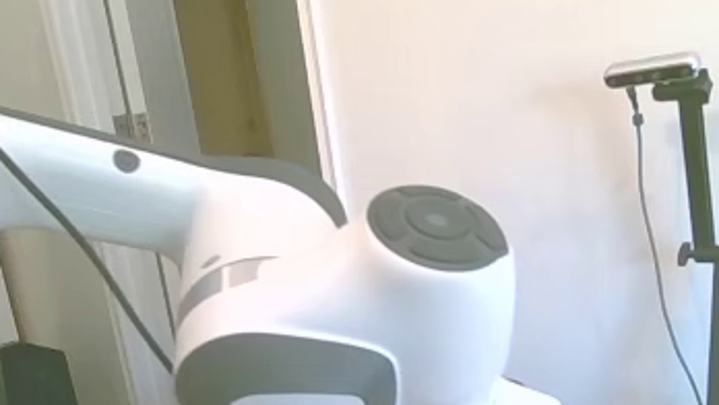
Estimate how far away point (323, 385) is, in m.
0.384
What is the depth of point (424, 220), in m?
0.390
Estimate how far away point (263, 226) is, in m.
0.438
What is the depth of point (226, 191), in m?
0.462
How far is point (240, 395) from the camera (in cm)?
38.5
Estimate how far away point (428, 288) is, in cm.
37.5
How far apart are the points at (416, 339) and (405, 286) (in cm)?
3.1
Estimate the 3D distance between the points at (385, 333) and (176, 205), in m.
0.155
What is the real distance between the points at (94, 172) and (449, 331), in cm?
21.0
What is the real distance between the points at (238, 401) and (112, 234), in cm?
14.2
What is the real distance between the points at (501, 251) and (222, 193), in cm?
17.0
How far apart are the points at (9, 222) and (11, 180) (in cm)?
3.0
